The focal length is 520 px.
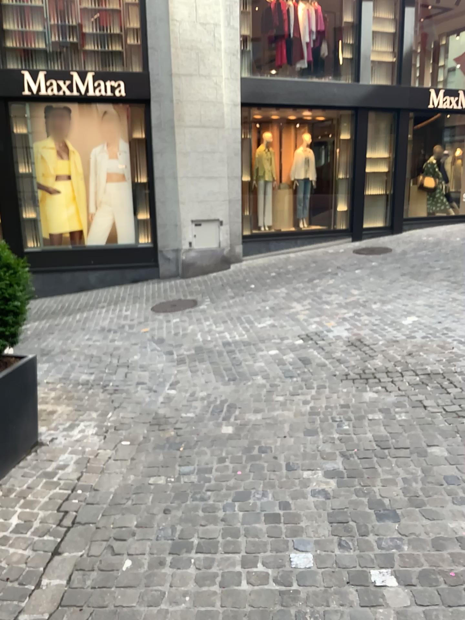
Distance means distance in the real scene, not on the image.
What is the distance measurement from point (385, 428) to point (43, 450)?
2.15 metres

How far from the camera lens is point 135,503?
8.75ft

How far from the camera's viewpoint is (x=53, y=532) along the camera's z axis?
2455mm

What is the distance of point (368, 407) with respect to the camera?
363cm

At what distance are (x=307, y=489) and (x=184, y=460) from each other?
806 mm

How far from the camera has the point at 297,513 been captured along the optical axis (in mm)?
2457

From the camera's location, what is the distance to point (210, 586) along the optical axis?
2.05 m

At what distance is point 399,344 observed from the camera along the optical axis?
16.1ft

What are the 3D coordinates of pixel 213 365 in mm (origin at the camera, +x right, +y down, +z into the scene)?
(-173, 589, 4871)

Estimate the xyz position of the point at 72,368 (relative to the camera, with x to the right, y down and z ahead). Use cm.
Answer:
(-149, 61, 484)

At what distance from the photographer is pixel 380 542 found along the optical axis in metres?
2.19

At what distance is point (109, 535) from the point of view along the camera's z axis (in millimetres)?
2426

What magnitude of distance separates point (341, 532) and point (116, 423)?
6.33ft

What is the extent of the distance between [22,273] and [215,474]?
1602 mm

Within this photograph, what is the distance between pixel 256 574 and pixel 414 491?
943mm

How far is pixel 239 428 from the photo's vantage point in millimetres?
3484

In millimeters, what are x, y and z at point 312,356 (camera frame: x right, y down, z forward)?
(761, 497, 4867)
